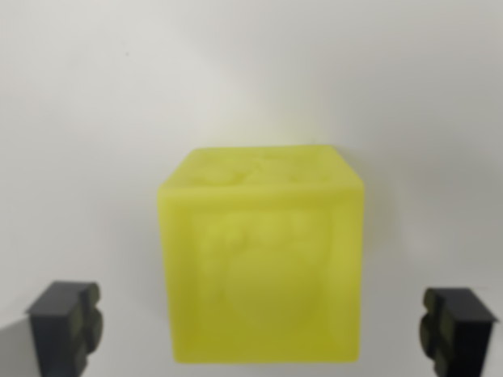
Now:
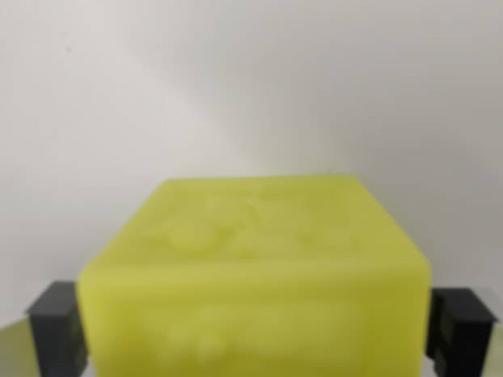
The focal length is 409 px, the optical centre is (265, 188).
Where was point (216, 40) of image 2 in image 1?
[231, 48]
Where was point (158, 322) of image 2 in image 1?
[200, 220]
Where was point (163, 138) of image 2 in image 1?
[192, 118]
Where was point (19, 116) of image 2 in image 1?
[90, 101]
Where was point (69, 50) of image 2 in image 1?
[127, 55]
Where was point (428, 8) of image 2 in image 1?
[379, 25]
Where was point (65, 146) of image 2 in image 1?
[122, 124]
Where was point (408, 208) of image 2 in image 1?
[369, 169]
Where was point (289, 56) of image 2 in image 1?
[282, 59]
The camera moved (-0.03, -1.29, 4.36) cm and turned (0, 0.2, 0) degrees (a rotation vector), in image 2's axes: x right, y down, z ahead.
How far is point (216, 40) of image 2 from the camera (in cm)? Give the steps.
In image 1: (231, 48)
Lens distortion: small
Corrected for the turn = (231, 48) rotated by (0, -0.2, 0) degrees = (230, 48)
Disparity in x = 230 - 216 = 14 px
Pixels from centre = 230 - 265 = -35 px
Depth = (focal length · move right - pixels from centre · move ahead) / disparity = (409 · (-0.03) - (-35) · 4.36) / 14 = (-12.27 - (-152.6)) / 14 = 140.33 / 14 = 10.0 cm
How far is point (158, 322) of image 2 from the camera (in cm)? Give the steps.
In image 1: (200, 220)
Lens distortion: small
Corrected for the turn = (200, 220) rotated by (0, -0.2, 0) degrees = (199, 220)
Disparity in y = 220 - 322 = -102 px
Pixels from centre = 220 - 188 = 32 px
Depth = (focal length · move down - pixels from centre · move ahead) / disparity = (409 · (-1.29) - 32 · 4.36) / (-102) = (-527.61 - 139.52) / (-102) = -667.13 / (-102) = 6.5 cm
